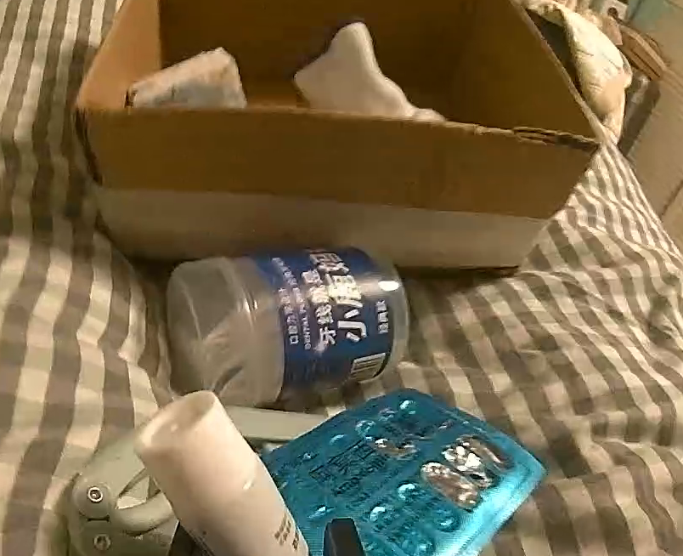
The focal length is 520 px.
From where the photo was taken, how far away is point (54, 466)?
11.5 cm

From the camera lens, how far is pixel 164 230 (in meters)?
0.223

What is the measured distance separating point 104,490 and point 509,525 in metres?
0.128

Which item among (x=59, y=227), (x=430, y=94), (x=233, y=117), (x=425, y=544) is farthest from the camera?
(x=430, y=94)

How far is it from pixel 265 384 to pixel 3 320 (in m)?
0.096

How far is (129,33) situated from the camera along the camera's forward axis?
23.7 centimetres

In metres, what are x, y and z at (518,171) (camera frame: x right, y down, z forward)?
(0.076, -0.048, 0.213)

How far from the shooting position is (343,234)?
0.770 feet

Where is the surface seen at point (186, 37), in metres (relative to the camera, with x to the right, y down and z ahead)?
(-0.097, -0.172, 0.325)

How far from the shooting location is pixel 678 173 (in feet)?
6.940

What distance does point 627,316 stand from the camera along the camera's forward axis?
0.820 ft

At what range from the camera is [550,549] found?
14.5 centimetres

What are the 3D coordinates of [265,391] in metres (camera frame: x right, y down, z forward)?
(-0.028, 0.042, 0.188)

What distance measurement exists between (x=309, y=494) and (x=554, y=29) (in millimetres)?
1293

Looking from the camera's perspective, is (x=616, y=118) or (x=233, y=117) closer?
(x=233, y=117)

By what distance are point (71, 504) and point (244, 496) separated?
6.1 cm

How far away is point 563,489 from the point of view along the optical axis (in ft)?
0.511

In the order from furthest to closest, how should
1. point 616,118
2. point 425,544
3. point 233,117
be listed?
point 616,118 → point 233,117 → point 425,544

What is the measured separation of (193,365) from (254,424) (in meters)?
0.032

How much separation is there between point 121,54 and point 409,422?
0.213 meters

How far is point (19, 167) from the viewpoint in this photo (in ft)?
0.739

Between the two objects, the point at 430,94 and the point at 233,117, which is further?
the point at 430,94

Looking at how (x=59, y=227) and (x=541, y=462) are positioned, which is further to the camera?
(x=59, y=227)
